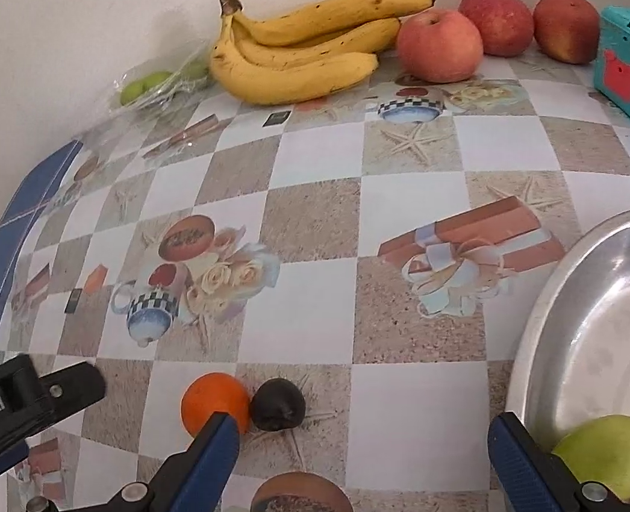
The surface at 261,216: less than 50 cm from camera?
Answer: Yes
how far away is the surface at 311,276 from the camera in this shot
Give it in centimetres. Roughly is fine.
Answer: 21
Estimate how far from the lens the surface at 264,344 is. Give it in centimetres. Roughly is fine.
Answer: 20
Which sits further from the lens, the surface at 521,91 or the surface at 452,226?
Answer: surface at 521,91
